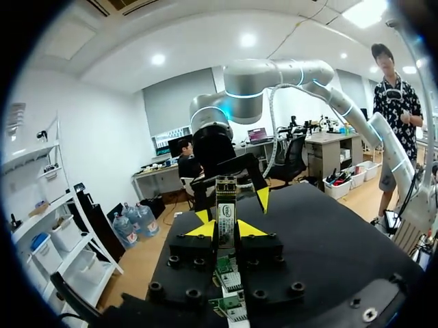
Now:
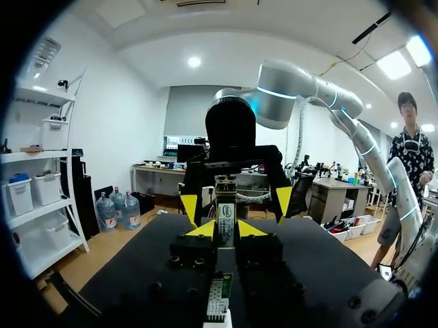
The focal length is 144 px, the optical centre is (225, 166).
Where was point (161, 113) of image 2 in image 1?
[141, 116]
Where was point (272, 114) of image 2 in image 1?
[245, 113]
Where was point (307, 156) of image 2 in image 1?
[294, 117]
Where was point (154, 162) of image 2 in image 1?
[151, 166]
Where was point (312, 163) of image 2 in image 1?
[300, 123]
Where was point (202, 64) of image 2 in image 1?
[166, 60]
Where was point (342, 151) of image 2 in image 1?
hidden
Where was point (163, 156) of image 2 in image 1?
[157, 156]
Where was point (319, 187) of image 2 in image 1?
[312, 144]
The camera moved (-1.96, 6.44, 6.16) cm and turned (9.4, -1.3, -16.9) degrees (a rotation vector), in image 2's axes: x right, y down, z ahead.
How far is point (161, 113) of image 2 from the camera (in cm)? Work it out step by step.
Match in image 1: (141, 116)
Lens distortion: too large to triangulate
Depth by eye ≈ 297.7 cm
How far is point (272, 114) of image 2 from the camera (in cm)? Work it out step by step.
Match in image 1: (245, 113)
Lens distortion: too large to triangulate
Depth by eye ≈ 29.9 cm
